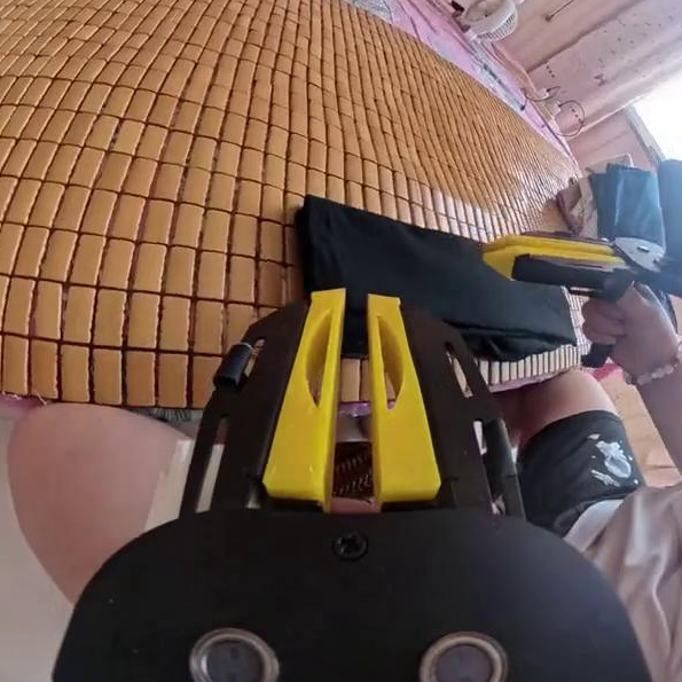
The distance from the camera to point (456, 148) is 18.8 inches.
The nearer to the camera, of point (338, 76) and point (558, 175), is point (338, 76).
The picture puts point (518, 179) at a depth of 23.2 inches.
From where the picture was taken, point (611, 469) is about 12.3 inches away.
